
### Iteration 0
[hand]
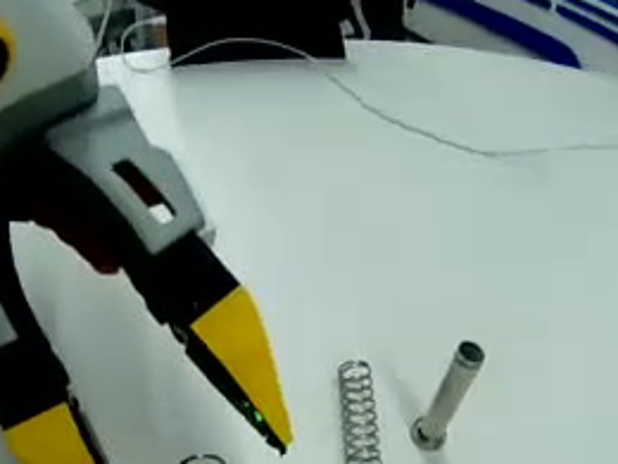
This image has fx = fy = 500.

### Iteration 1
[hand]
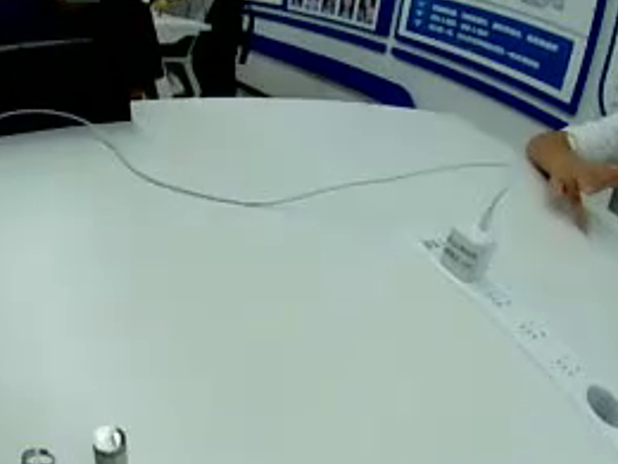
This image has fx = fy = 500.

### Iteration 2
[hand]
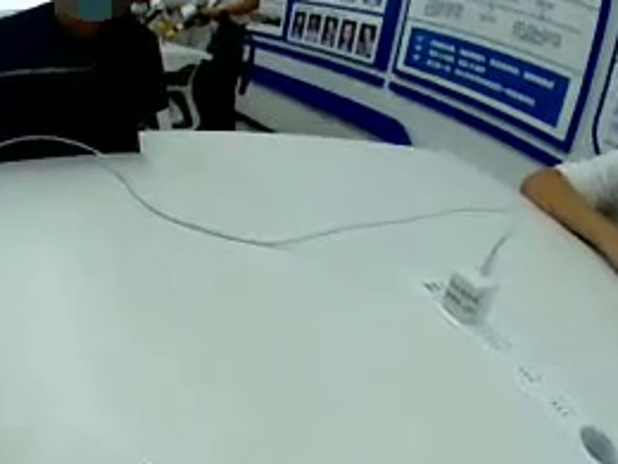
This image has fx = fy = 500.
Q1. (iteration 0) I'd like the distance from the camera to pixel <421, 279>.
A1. 29.7 cm.

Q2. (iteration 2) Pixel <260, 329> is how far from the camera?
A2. About 34.1 cm.

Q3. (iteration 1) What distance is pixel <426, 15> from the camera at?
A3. It's about 254.0 cm away.

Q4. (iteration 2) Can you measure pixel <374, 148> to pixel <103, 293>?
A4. I get 71.6 cm.

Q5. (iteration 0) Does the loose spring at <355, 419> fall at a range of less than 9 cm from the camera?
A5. no

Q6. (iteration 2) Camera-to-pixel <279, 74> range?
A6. Pixel <279, 74> sits about 382.7 cm away.

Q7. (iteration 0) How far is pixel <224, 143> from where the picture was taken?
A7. The camera is 41.8 cm from pixel <224, 143>.

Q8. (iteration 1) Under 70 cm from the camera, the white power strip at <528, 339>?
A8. yes

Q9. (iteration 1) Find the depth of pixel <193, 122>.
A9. Around 65.4 cm.

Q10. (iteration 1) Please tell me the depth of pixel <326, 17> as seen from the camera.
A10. 324.5 cm or so.

